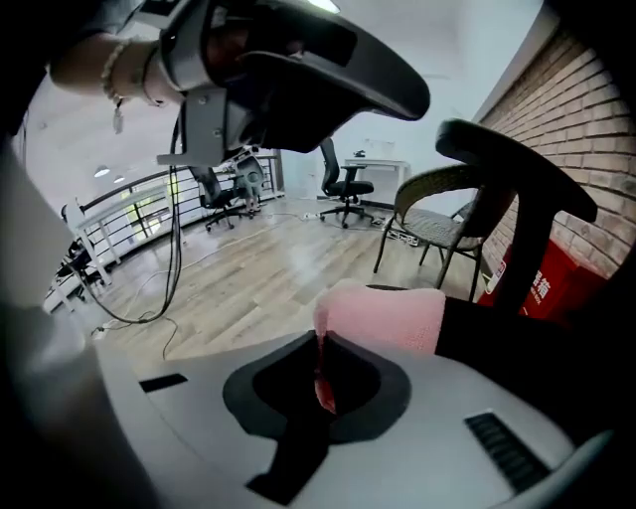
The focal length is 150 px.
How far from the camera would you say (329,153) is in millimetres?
1499

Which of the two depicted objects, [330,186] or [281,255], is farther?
[330,186]

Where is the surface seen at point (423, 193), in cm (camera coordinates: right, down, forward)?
(32.5, -19.8, 40.4)

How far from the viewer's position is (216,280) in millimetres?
888

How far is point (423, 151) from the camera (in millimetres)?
1651

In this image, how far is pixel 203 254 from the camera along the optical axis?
122.3cm

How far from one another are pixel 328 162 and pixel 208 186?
140.9 cm

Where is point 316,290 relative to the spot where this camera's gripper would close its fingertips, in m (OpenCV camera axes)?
(-0.019, 0.141, 0.709)

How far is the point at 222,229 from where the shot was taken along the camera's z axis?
179.4 centimetres

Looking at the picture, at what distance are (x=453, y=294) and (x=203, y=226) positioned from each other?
2.993 meters

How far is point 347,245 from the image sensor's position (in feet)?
4.207

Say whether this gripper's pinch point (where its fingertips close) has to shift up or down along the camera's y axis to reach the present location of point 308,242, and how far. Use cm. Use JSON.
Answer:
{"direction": "up", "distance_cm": 17.7}

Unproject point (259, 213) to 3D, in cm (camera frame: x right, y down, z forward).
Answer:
(-103.0, -71.4, 238.0)

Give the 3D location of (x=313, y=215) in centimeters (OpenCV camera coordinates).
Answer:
(-10.7, -56.7, 206.4)

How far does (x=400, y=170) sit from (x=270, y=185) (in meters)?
3.135

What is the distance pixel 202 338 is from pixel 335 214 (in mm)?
2021

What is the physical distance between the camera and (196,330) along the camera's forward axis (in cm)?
55.3

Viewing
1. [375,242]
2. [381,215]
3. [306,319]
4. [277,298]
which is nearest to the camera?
[306,319]

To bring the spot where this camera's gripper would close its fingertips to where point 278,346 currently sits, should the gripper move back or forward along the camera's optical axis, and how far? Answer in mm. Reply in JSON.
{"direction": "back", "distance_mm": 24}

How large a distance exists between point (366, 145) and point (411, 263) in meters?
1.806

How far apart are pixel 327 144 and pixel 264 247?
1341 millimetres

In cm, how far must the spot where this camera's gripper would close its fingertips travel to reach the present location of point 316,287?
74.2

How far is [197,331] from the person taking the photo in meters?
0.551

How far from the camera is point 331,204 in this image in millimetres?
2699

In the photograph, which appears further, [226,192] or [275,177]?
[275,177]

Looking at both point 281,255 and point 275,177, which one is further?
point 275,177

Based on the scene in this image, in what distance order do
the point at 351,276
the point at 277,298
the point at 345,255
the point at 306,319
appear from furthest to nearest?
1. the point at 345,255
2. the point at 351,276
3. the point at 277,298
4. the point at 306,319
